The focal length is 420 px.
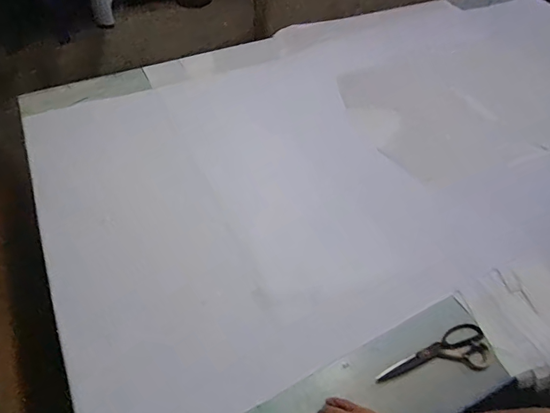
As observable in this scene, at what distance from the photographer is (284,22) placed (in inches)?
78.76

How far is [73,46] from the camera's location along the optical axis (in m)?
1.498

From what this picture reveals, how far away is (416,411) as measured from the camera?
2.315ft

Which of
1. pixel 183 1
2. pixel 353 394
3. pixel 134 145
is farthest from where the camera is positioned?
pixel 183 1

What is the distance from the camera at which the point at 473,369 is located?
0.736 m

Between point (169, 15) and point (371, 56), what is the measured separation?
94.8cm

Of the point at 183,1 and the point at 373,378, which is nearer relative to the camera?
the point at 373,378

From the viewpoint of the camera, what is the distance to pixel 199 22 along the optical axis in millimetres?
1807

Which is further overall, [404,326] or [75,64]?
[75,64]

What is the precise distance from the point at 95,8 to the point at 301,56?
2.379 ft

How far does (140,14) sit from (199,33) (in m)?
0.249

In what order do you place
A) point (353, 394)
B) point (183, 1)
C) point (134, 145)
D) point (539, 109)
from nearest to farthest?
point (353, 394) < point (134, 145) < point (539, 109) < point (183, 1)

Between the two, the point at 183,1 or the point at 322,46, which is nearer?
the point at 322,46

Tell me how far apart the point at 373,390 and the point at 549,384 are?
1.004 feet

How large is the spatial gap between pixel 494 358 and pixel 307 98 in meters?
0.909

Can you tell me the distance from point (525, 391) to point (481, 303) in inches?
6.51

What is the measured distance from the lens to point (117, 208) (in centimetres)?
101.9

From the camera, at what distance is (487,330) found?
78.4 centimetres

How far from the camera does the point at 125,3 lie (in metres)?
1.675

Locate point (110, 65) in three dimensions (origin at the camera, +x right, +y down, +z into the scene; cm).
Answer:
(-61.1, -52.5, 156.6)

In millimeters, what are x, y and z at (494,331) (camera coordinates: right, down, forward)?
(408, 233, 784)

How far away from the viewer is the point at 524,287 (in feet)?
2.722

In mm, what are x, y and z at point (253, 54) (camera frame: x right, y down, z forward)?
(-76, -524, 1450)
